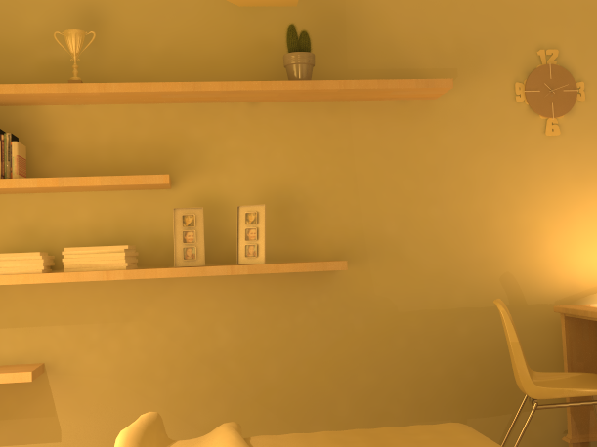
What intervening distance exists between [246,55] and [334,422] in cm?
177

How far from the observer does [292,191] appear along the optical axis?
13.4ft

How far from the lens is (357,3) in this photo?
4145 millimetres

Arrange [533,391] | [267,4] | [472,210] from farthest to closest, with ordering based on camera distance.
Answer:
[472,210]
[267,4]
[533,391]

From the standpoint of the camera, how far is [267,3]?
389cm

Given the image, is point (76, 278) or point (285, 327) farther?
point (285, 327)

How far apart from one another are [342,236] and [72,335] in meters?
1.30

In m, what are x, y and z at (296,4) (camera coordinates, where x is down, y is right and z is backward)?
(-1.00, -0.01, -3.92)

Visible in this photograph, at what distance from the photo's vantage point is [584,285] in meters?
4.22

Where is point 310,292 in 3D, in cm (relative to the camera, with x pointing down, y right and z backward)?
(32, 6, -407)

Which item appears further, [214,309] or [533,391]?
[214,309]

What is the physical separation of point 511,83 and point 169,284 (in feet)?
6.29

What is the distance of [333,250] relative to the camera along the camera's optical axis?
13.4ft

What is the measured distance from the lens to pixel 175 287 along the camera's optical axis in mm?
3993

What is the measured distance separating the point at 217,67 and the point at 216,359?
136cm

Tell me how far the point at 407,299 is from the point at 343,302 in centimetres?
31

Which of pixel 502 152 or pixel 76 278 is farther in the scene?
pixel 502 152

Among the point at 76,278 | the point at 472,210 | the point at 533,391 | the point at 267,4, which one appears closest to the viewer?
the point at 533,391

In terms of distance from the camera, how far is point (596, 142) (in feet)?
14.0

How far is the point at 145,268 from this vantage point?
153 inches

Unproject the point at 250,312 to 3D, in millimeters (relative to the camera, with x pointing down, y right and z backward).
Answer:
(411, -220, -4028)

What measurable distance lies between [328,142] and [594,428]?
182 centimetres

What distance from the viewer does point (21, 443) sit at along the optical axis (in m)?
3.89
